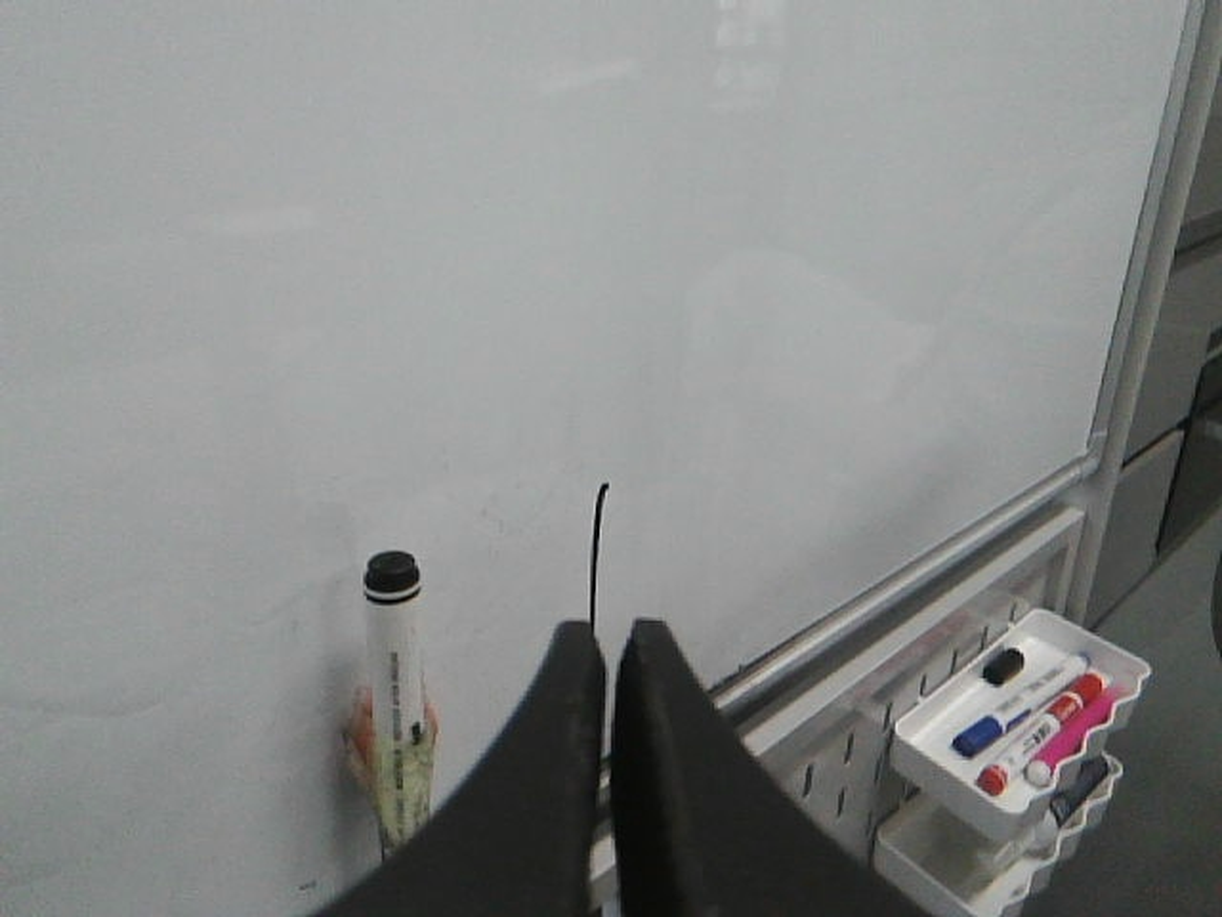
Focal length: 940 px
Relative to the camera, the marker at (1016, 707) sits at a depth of six hundred twenty-two millimetres.
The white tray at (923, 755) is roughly ninety-six millimetres across.
